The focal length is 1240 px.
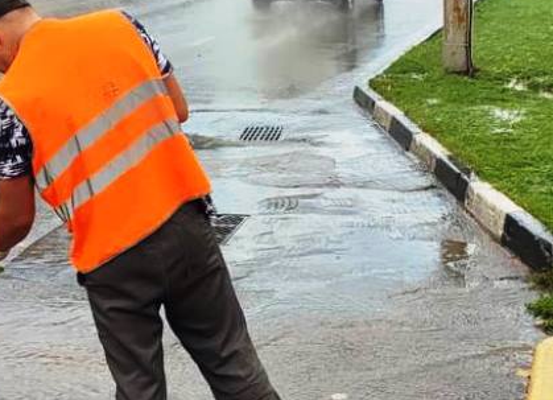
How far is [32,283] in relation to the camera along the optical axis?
6.33 metres

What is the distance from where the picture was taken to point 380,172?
8.87 m

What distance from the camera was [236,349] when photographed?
144 inches

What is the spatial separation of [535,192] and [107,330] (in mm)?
4416

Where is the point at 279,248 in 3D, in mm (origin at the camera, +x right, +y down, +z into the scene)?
(12, 270, 6867)

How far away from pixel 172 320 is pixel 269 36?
14402 millimetres

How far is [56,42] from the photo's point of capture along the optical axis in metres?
3.37

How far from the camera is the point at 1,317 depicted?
5.77 m

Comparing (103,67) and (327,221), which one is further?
(327,221)

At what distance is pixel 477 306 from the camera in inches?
229

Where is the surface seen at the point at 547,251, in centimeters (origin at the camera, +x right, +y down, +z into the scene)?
(134, 26, 635)

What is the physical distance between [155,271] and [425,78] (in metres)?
9.31

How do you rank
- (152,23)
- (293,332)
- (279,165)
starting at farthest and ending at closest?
(152,23)
(279,165)
(293,332)

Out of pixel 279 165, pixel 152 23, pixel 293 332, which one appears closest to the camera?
pixel 293 332

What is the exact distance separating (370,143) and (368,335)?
15.4 feet

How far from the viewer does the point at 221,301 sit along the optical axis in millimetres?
3631

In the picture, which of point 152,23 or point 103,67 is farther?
point 152,23

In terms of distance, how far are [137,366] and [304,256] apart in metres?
3.25

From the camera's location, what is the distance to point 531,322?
5.60 metres

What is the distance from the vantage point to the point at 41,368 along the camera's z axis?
16.6 ft

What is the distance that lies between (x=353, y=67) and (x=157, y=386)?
1127 centimetres

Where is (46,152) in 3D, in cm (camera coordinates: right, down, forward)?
(-63, -13, 337)

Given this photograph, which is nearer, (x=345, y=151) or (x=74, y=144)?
(x=74, y=144)
